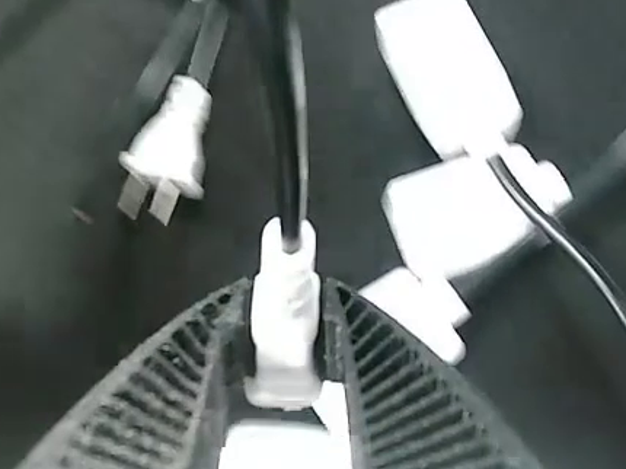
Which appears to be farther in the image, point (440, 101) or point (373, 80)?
point (373, 80)

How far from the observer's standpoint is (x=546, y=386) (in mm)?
218

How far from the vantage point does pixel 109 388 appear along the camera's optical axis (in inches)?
3.91

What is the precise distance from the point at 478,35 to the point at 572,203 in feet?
0.218

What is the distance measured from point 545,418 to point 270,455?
90 mm

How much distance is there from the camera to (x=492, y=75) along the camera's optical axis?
0.218 meters

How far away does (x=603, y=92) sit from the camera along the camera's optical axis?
237mm

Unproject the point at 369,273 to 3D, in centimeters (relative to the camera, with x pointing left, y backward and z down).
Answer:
(-1.9, -22.9, 1.3)

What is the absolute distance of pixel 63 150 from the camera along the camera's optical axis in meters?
0.247

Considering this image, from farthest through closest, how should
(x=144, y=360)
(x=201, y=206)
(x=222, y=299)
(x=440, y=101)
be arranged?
(x=201, y=206), (x=440, y=101), (x=222, y=299), (x=144, y=360)

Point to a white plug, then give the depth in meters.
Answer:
[286, 329], 0.123 meters

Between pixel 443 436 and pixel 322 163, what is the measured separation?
0.157 meters

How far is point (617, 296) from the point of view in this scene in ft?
0.728

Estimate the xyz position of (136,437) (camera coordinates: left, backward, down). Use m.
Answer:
(0.024, -0.091, 0.027)

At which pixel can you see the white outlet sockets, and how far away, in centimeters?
[444,57], 22.0 centimeters

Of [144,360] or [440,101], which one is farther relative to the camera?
[440,101]

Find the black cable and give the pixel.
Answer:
(277,95)

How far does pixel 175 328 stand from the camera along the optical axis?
115mm

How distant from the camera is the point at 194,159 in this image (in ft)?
0.779

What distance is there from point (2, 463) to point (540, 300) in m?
0.188
